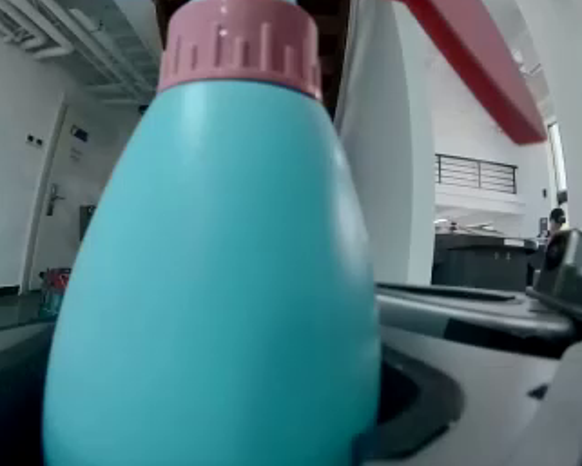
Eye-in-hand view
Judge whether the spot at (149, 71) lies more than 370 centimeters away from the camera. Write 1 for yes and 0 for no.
0
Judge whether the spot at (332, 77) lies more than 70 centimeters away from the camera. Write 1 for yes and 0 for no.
1
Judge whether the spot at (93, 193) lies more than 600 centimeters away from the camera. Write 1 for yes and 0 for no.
0
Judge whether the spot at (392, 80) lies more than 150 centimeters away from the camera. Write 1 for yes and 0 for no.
0
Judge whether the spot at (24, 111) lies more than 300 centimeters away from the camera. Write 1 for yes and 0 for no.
0
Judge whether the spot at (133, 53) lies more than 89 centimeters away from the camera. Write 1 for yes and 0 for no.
1
